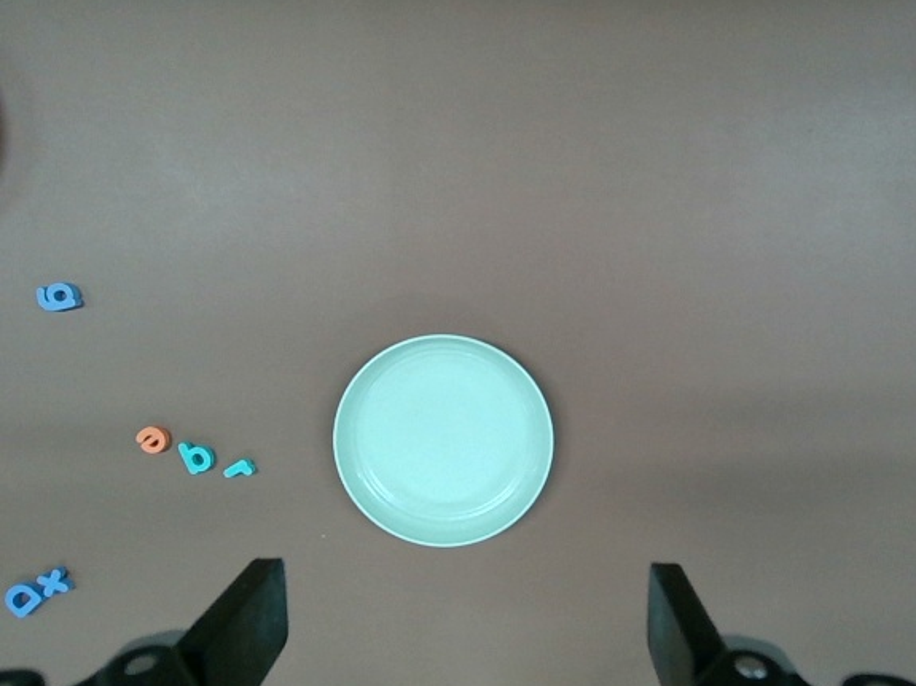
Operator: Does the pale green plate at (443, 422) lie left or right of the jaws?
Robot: left
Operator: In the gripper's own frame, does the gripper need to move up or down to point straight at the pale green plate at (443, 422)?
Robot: down
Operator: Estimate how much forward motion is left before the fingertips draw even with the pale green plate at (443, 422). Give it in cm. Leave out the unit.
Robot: 40.6
